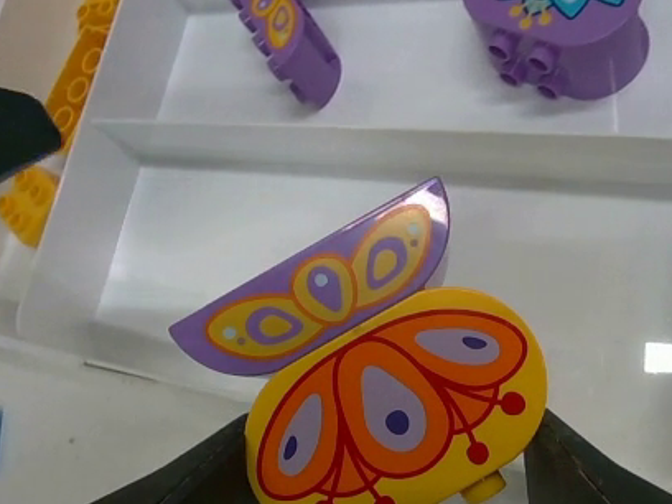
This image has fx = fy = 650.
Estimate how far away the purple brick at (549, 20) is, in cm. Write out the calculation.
Physical size ~ 5.5 cm
Opposite edges: (473, 20), (641, 20)
Size in the image = 641 - 473 = 168 px
Depth = focal length * physical size / size in the image = 650 * 5.5 / 168 = 21.3 cm
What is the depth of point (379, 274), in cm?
13.1
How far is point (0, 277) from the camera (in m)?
0.336
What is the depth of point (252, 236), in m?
0.276
